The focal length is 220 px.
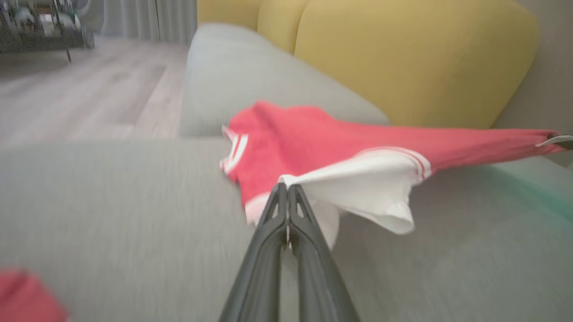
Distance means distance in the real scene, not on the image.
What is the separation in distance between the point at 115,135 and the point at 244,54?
63.2 cm

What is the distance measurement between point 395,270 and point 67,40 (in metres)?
2.88

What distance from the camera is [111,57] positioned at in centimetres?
185.3

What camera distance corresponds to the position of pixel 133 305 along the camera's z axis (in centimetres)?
11.4

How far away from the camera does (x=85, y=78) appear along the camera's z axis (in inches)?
54.80

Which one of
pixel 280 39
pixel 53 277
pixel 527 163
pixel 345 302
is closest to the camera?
pixel 345 302

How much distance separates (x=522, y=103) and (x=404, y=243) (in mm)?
772

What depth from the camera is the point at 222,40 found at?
107.6cm

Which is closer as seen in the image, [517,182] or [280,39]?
[517,182]

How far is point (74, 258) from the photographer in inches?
5.09

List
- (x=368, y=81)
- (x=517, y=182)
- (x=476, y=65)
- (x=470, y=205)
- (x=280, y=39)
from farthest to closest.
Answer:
(x=280, y=39) → (x=368, y=81) → (x=476, y=65) → (x=517, y=182) → (x=470, y=205)

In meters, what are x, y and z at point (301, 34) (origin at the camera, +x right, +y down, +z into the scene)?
(0.083, -0.810, 1.284)

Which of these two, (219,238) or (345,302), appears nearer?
(345,302)

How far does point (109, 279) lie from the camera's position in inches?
4.83

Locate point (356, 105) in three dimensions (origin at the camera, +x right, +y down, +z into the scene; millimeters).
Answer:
(183, -173, 579)

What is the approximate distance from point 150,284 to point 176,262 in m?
0.02

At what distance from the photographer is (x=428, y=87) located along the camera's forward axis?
560 mm

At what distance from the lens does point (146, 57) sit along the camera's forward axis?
80.34 inches

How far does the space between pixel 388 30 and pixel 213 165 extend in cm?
73.5

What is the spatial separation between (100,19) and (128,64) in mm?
1627

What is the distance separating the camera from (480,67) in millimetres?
504

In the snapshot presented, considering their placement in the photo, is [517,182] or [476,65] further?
[476,65]

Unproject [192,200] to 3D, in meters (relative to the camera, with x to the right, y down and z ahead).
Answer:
(-0.079, 0.025, 0.182)
